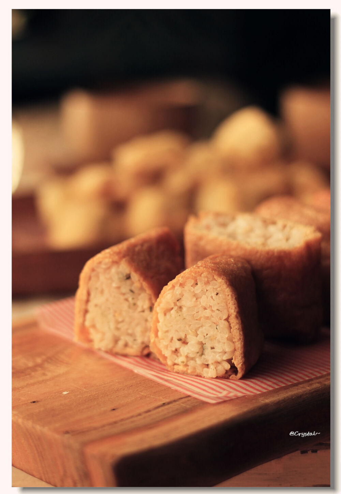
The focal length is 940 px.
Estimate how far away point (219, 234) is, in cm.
52.8
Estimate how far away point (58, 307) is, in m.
0.583
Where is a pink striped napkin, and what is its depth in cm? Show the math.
Location: (203, 388)
Edges: (41, 327), (325, 372)
Apparent size = sqrt((325 - 41)^2 + (372 - 327)^2) = 288 px
Actual size: about 15.0 cm
Depth = focal length * actual size / apparent size = 940 * 15.0 / 288 = 49.0 cm
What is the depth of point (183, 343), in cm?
47.7
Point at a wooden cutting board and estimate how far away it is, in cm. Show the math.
Location: (143, 422)
Edges: (15, 407), (326, 439)
Apparent size = sqrt((326 - 15)^2 + (439 - 407)^2) = 313 px
Actual size: about 15.0 cm
Depth = focal length * actual size / apparent size = 940 * 15.0 / 313 = 45.0 cm
